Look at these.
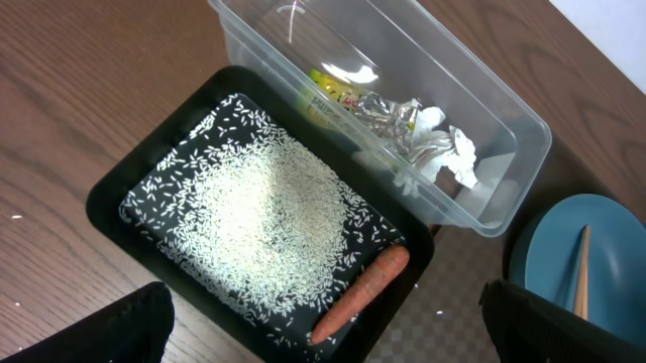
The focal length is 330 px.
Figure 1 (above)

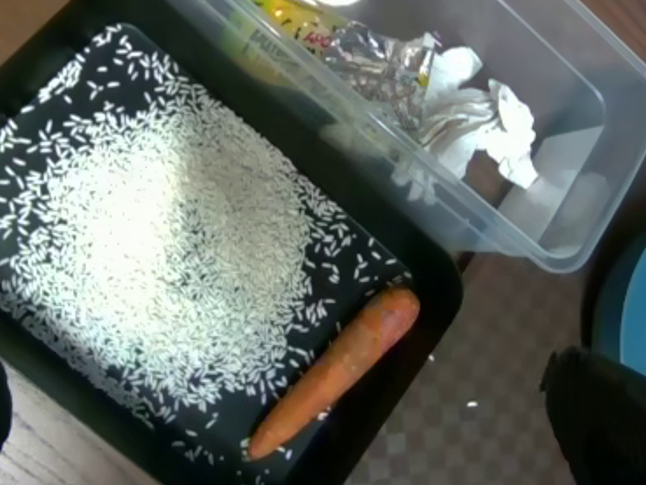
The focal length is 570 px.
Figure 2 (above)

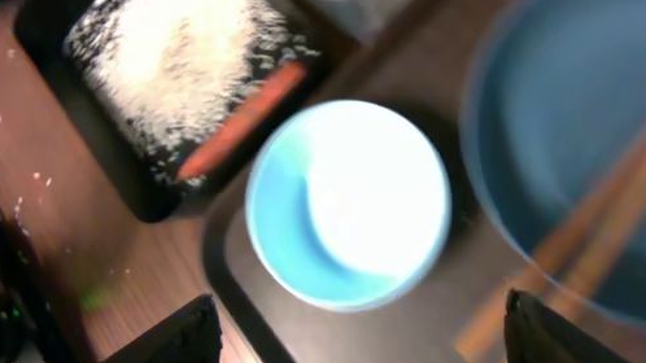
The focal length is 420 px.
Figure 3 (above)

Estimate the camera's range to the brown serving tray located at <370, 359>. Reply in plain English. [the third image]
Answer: It's roughly 26.8 centimeters from the lens.
